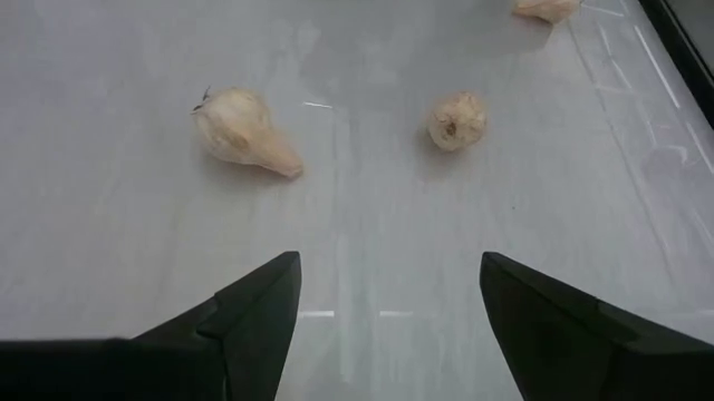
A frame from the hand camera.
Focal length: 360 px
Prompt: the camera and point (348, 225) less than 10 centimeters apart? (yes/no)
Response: no

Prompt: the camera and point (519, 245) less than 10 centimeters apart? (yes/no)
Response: no

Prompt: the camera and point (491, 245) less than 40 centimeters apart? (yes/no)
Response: yes

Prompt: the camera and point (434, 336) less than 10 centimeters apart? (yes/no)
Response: no

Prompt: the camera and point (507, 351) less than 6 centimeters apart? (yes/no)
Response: no

